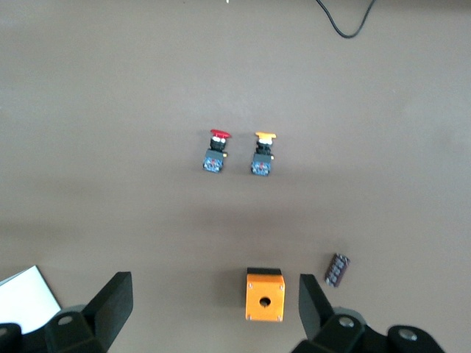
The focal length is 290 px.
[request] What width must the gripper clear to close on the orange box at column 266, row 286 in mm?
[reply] 71 mm.
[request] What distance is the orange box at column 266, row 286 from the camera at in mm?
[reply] 539 mm.
